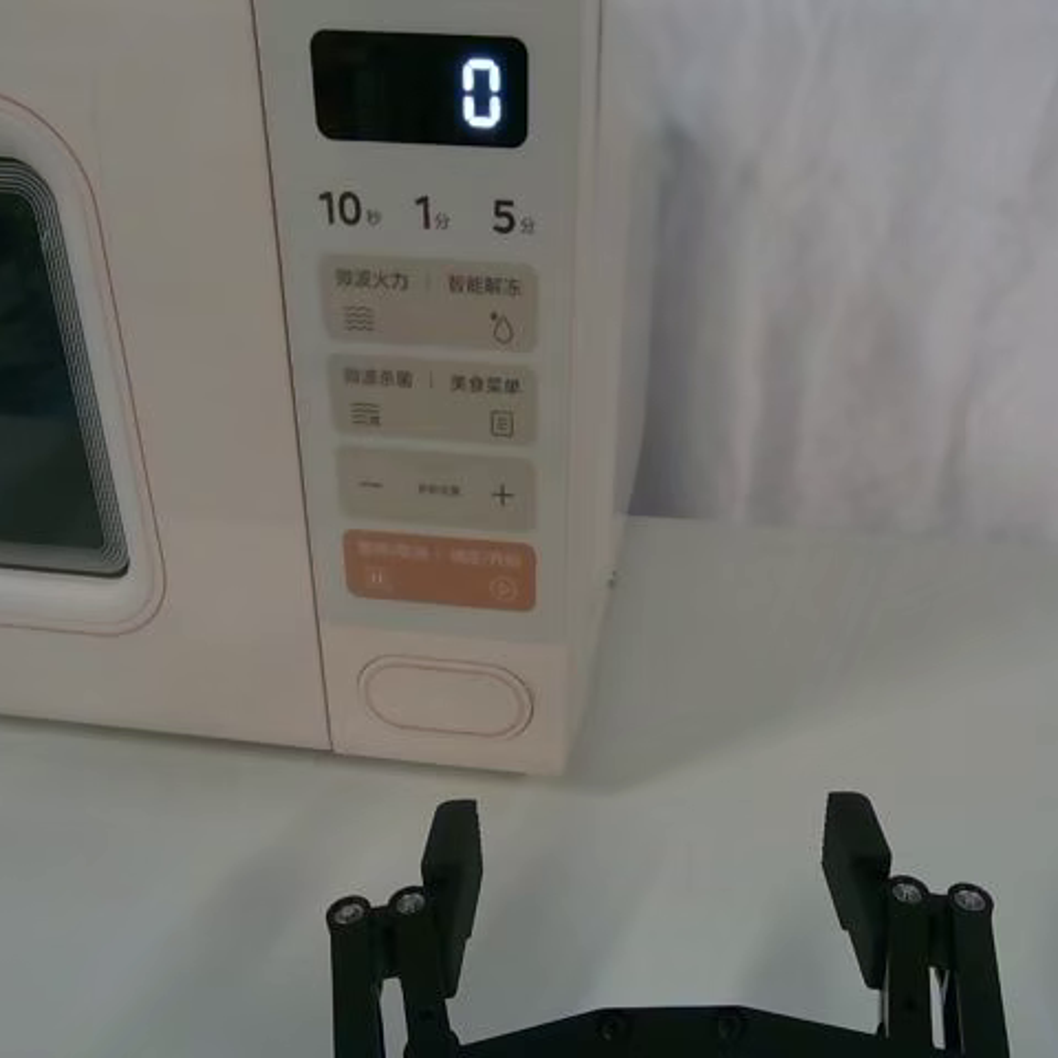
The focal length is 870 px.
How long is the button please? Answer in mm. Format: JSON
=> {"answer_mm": 56}
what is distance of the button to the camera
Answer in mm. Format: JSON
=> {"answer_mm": 280}
